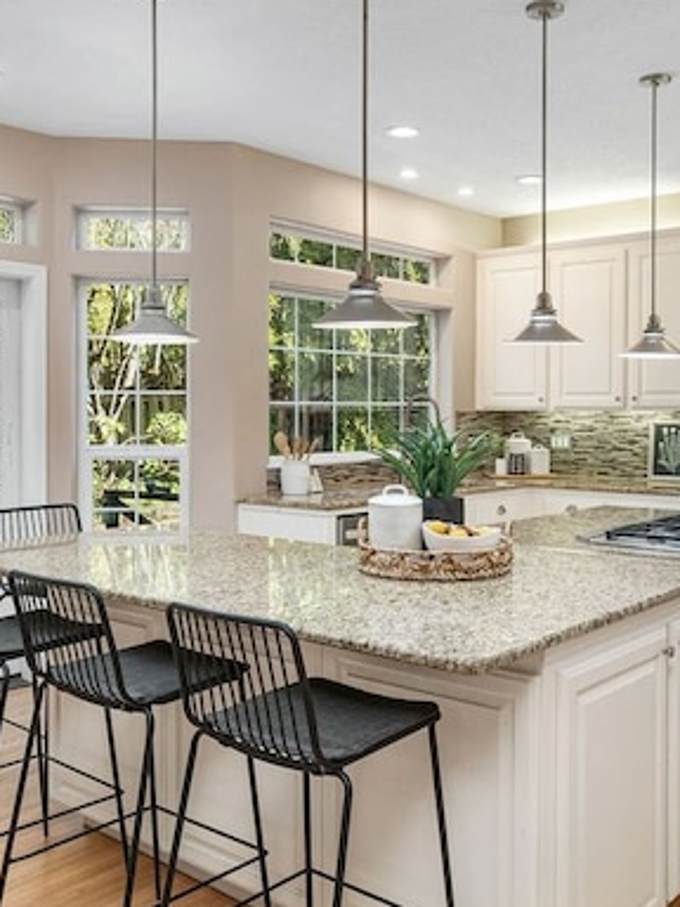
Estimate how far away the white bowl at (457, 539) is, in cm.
250.0
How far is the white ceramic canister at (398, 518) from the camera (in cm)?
254.5
